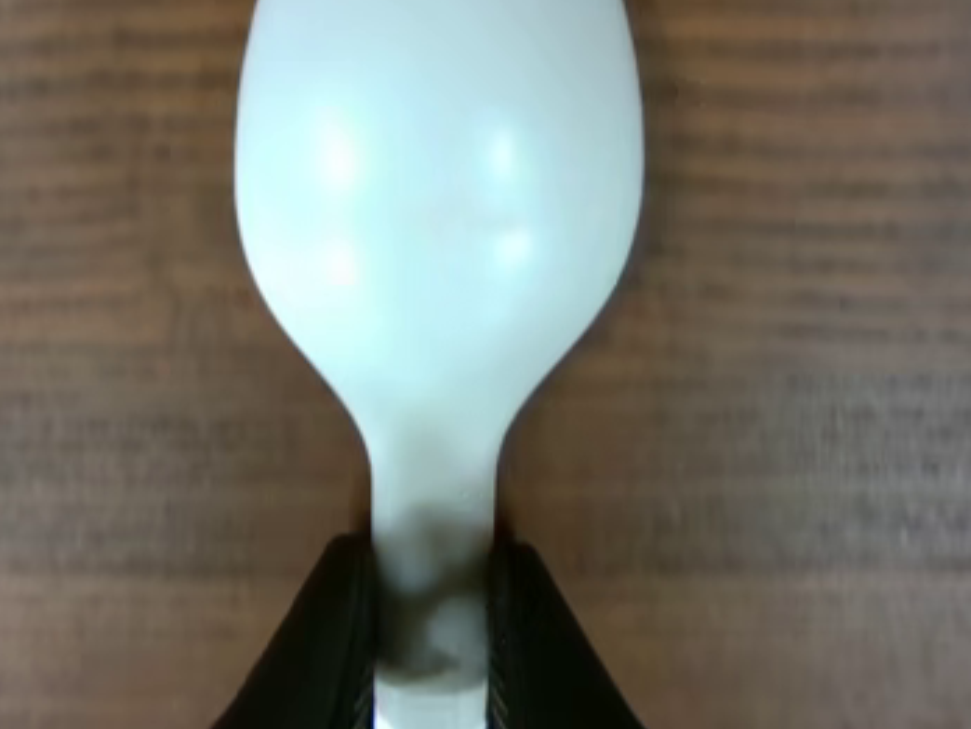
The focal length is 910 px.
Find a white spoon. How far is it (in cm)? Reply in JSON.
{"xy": [442, 107], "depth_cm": 7.2}
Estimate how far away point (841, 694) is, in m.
0.103
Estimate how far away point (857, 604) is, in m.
0.099
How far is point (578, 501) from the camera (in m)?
0.095
